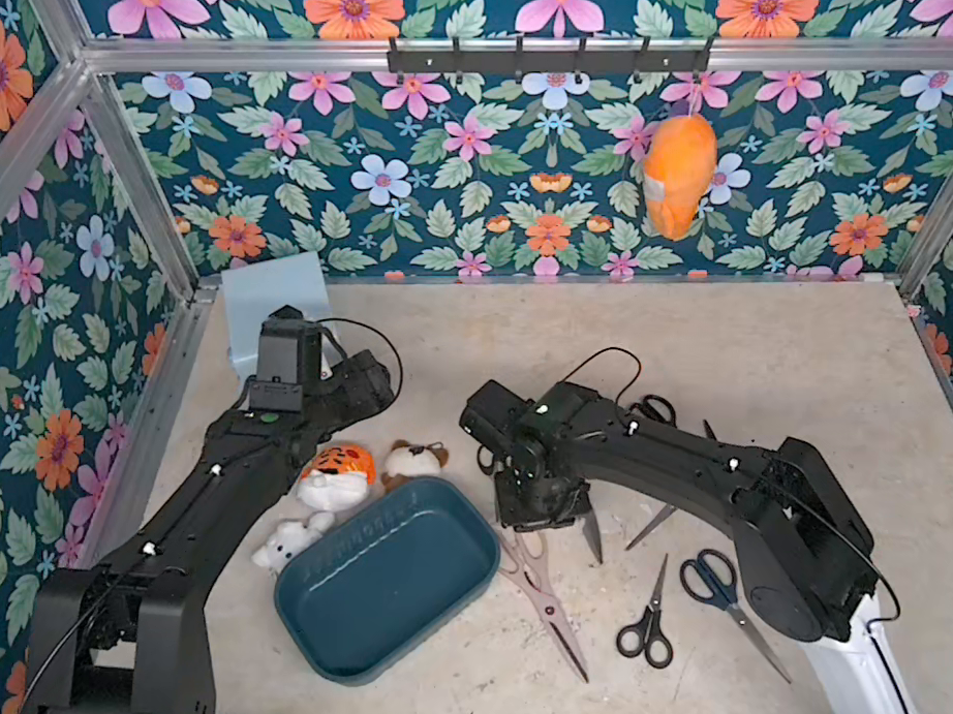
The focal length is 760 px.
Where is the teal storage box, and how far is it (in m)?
(367, 591), 0.908 m
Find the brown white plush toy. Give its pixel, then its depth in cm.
(405, 461), 98.5 cm
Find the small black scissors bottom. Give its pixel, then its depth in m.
(649, 635), 0.866 m
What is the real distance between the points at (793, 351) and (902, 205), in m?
0.28
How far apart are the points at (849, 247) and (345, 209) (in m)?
0.80
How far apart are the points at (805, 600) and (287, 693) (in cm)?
58.3
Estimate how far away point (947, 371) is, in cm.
117.2
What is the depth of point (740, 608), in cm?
89.1
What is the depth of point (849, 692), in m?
0.61
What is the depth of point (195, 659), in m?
0.46
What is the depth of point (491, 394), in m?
0.78
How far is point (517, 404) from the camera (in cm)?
77.2
